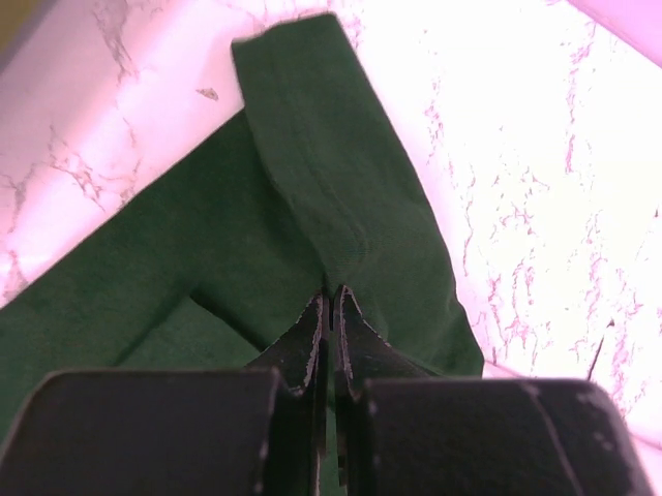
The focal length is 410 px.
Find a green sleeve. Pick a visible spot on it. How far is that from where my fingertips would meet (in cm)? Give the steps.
Where the fingertips would meet: at (332, 300), depth ~ 14.9 cm
Green sleeve: at (331, 155), depth ~ 22.7 cm
Ahead = object depth - fingertip depth = 22.7 - 14.9 = 7.8 cm
Right of the fingertips ~ -0.1 cm
Down from the fingertips ~ -7.1 cm
Straight-line distance = sqrt(ahead**2 + right**2 + down**2) = sqrt(7.8**2 + (-0.1)**2 + (-7.1)**2) = 10.5 cm
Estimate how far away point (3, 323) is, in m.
0.203
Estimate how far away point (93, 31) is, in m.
0.212
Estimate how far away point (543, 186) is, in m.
0.262
